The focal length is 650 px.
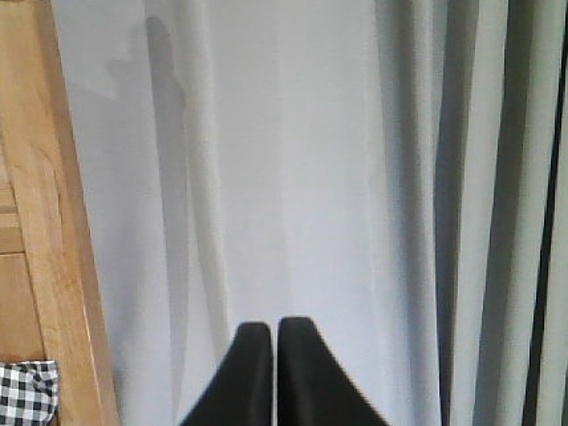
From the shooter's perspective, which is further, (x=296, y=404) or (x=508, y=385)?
(x=508, y=385)

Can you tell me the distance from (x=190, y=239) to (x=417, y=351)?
0.42 m

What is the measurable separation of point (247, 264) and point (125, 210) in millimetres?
191

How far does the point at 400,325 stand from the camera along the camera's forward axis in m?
1.03

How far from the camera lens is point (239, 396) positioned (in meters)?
0.09

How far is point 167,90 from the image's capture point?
0.86m

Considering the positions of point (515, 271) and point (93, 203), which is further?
point (515, 271)

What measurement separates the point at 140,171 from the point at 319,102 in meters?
0.27

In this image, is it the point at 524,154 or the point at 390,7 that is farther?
the point at 524,154

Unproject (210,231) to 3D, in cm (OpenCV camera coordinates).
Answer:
(-9.4, 2.4, 84.6)

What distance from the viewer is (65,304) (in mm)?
802

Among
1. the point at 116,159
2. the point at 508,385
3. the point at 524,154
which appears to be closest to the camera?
the point at 116,159

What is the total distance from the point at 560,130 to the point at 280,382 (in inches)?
37.67

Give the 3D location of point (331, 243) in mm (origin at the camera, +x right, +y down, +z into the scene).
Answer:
(65, 42, 905)

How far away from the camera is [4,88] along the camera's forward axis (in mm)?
712

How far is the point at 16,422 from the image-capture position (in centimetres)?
80.1

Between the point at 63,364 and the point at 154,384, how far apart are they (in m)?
0.16

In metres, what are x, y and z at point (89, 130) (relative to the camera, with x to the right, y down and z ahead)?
(-0.261, -0.111, 0.881)

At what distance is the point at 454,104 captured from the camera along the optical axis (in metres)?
0.96

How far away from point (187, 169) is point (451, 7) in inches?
17.13

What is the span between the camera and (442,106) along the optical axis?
3.182 ft

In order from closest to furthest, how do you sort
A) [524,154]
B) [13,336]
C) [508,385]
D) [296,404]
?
[296,404], [13,336], [524,154], [508,385]

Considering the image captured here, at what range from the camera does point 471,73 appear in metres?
0.92
